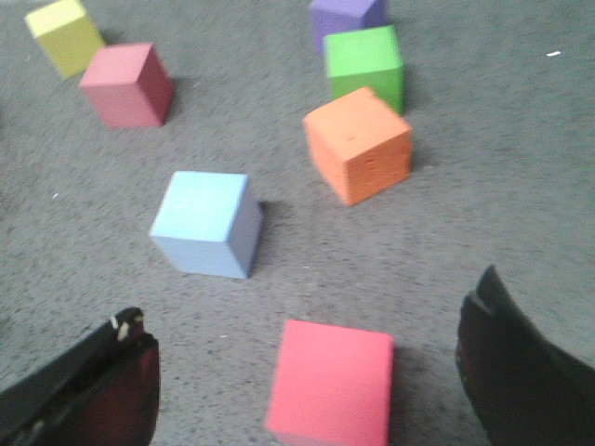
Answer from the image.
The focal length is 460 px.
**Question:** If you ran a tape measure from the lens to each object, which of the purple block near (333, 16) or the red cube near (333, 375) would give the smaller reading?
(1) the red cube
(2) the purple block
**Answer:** (1)

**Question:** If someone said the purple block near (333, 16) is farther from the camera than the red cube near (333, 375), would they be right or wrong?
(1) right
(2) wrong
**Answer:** (1)

